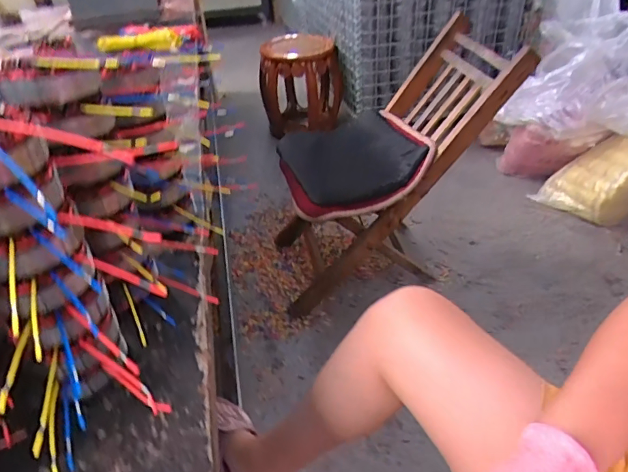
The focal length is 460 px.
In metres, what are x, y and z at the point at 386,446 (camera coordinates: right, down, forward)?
(0.147, 0.430, 0.944)

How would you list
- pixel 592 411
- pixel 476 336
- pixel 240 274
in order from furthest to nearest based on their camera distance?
1. pixel 240 274
2. pixel 476 336
3. pixel 592 411

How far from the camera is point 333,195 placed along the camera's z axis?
1083 mm

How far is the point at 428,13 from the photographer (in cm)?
143.4

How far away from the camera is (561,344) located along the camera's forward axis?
1.111 m

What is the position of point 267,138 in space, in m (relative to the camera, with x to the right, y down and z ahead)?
(-0.186, -0.393, 1.860)

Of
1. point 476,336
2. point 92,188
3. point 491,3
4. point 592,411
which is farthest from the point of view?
point 491,3

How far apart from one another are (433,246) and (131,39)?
42.57 inches

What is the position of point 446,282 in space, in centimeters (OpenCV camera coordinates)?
(36.9, 12.9, 127.7)

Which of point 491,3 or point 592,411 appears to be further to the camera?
point 491,3

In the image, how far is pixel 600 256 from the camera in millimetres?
1294

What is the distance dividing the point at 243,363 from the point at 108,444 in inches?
28.08

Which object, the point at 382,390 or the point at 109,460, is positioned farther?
the point at 382,390

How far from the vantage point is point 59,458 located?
15.04 inches

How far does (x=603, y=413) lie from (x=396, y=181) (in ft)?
2.461

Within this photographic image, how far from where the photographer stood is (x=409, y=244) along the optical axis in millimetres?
1395

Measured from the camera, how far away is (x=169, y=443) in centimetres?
41.1

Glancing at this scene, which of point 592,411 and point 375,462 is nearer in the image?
point 592,411

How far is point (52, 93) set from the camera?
16.03 inches

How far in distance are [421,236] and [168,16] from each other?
3.839 feet

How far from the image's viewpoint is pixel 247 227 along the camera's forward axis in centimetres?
151.2

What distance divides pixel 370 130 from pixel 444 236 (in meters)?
0.441

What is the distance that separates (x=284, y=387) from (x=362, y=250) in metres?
0.369
